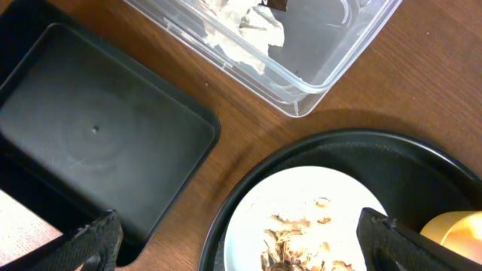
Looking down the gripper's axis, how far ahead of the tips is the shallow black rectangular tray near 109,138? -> 0.191 metres
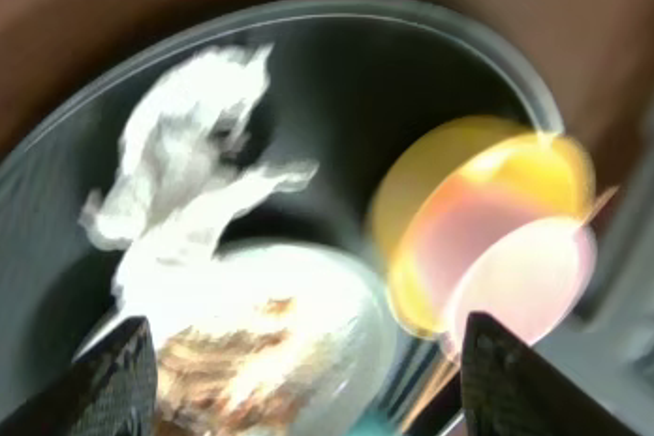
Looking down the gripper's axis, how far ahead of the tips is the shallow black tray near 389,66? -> 0.205 metres
